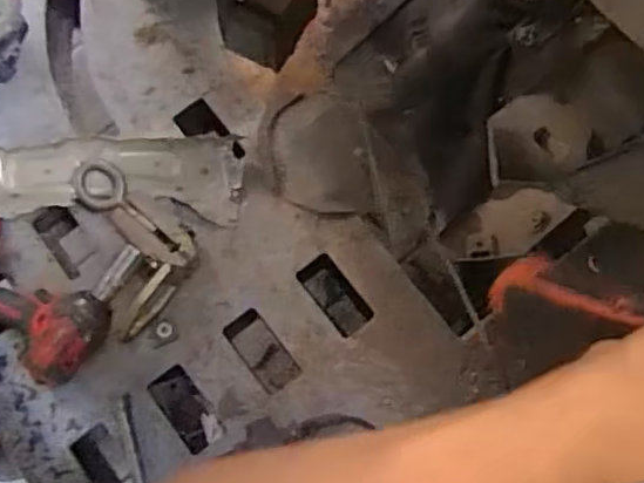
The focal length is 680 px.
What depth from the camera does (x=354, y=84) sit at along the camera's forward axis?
0.978 m

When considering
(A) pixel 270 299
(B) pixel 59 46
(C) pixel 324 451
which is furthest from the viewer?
(B) pixel 59 46

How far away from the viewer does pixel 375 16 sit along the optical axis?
99.4cm

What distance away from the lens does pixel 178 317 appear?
91.0cm

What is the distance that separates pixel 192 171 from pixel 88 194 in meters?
0.146

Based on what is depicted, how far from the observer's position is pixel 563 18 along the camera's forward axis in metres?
0.808

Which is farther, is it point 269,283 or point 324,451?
point 269,283

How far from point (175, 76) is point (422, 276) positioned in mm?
465

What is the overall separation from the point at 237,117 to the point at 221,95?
0.043m

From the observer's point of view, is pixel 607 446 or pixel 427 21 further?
pixel 427 21

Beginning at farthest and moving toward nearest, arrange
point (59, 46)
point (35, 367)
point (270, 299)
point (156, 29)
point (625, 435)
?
point (59, 46)
point (156, 29)
point (270, 299)
point (35, 367)
point (625, 435)

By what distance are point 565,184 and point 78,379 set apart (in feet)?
2.125

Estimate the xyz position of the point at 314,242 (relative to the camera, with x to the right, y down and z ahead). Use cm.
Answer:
(-1.0, 0.1, 94.5)

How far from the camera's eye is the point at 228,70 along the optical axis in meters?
1.007

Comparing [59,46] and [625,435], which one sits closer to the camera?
[625,435]

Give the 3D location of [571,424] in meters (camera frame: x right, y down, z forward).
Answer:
(0.092, 0.067, 0.254)

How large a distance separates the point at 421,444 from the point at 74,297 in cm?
66.7

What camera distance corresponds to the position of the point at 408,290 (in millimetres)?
919

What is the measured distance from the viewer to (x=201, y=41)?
3.336 feet

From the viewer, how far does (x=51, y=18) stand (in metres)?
1.105

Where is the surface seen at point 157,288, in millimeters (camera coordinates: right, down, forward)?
(-218, 63, 894)

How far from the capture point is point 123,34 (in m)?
1.027

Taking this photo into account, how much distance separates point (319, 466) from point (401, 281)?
24.82 inches
